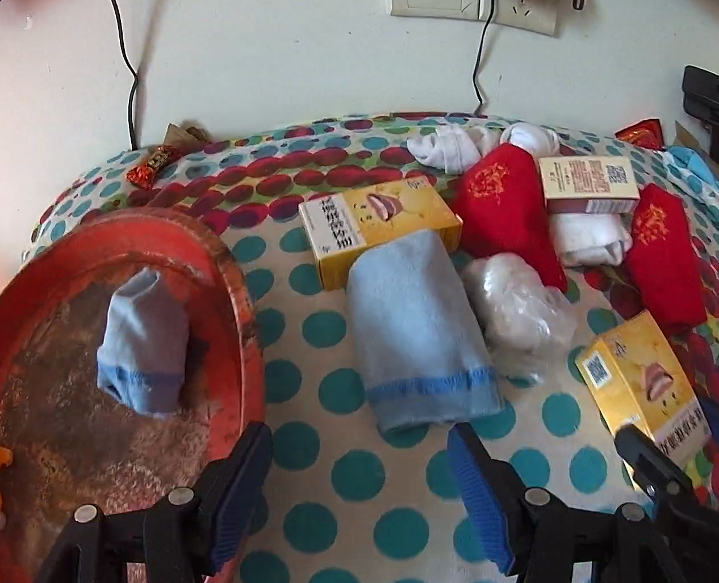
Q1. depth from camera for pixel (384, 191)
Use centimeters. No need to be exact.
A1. 21 centimeters

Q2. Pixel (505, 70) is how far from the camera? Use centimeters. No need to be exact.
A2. 29 centimeters

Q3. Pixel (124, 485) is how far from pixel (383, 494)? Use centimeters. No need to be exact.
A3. 14 centimeters

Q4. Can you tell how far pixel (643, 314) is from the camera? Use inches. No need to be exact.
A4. 6 inches

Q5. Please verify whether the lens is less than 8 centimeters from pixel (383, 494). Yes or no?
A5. no

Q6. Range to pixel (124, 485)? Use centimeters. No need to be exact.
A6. 14 centimeters

